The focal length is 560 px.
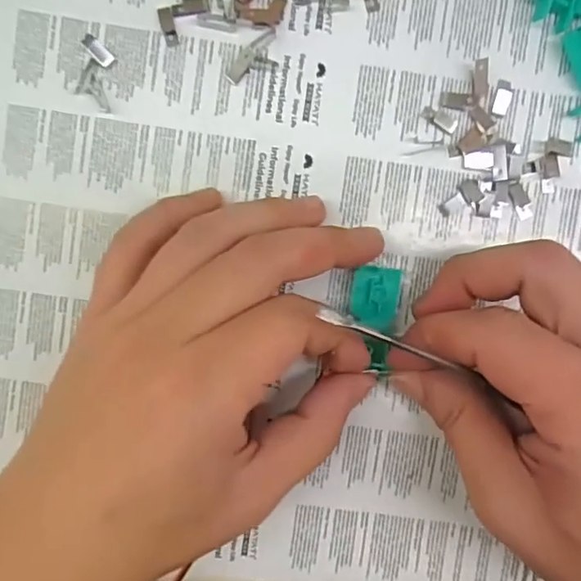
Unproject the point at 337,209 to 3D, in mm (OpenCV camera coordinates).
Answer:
(18, -32, 218)

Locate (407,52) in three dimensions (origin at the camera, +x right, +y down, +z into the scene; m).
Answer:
(0.045, -0.092, 0.214)

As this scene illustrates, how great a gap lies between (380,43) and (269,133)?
55 millimetres

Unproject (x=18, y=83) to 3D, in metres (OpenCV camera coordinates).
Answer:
(-0.103, -0.078, 0.210)

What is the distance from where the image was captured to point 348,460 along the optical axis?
0.22 meters

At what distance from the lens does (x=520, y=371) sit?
16.5cm

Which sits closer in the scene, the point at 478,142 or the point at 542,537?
the point at 542,537

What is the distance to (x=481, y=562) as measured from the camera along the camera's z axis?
0.23 meters

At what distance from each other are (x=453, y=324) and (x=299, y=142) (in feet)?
0.30

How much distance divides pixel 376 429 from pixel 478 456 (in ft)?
0.15

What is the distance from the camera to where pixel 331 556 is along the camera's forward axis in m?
0.23

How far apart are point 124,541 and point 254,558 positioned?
0.08 m

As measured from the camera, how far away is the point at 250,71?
0.698 ft

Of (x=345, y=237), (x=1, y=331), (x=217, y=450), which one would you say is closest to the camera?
(x=217, y=450)

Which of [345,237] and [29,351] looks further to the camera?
[29,351]

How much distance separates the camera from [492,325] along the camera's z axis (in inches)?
6.87

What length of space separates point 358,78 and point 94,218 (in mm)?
116

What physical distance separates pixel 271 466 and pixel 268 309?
2.12 inches

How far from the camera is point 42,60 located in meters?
0.21

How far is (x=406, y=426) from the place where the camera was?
0.22m

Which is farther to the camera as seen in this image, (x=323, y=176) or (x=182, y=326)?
(x=323, y=176)

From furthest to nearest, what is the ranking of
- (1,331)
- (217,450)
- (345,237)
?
1. (1,331)
2. (345,237)
3. (217,450)

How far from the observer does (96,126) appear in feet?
0.70
